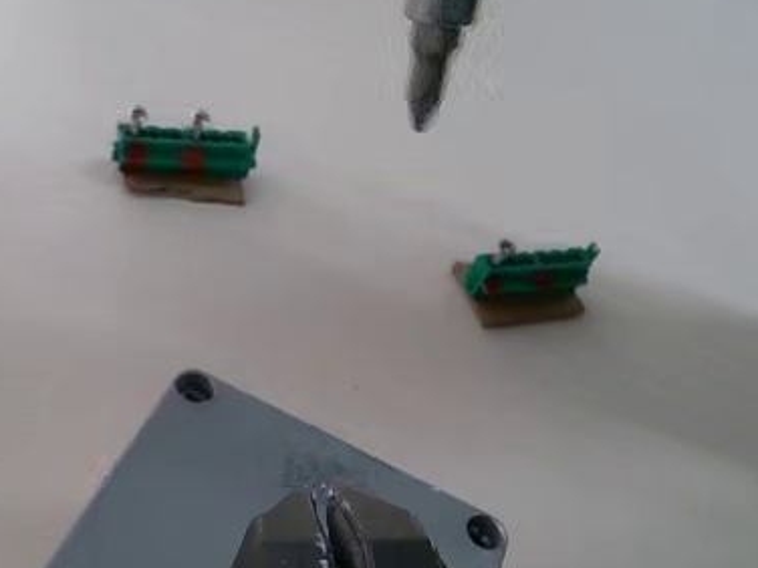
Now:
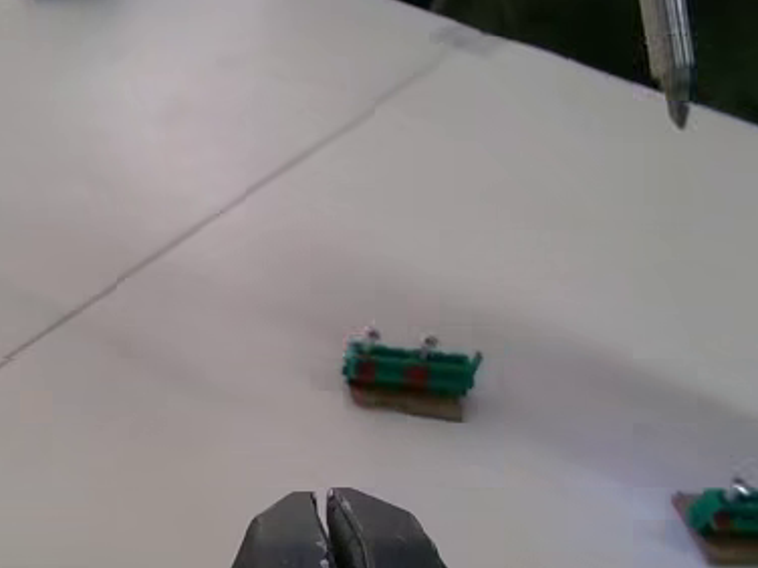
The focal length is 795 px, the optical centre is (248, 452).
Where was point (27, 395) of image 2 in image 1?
out of view
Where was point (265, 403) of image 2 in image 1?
[27, 200]
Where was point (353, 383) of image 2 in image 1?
[125, 170]
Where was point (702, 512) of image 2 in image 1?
[475, 278]
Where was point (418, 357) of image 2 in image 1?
[192, 137]
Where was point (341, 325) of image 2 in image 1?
[104, 103]
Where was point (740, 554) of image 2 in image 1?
[511, 315]
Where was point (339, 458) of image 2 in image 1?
[116, 259]
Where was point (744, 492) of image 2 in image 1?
[512, 255]
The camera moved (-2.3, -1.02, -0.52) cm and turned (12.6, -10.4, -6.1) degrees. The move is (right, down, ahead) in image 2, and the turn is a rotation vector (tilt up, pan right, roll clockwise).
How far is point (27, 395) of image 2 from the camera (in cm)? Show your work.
Match in image 1: out of view, so can't triangulate
Estimated depth ≈ 26.7 cm
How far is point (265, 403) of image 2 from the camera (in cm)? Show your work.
Match in image 1: (27, 200)
Lens distortion: small
With the camera's turn undone = (27, 200) rotated by (-12.6, 10.4, 6.1) degrees = (200, 374)
Shift in x = 200 - 265 = -65 px
Pixels from centre = 200 - 248 = -48 px
Depth = (focal length * move right - pixels from centre * move ahead) / shift = (795 * (-2.3) - (-48) * (-0.52)) / (-65) = (-1828.5 - 24.96) / (-65) = -1853.46 / (-65) = 28.5 cm
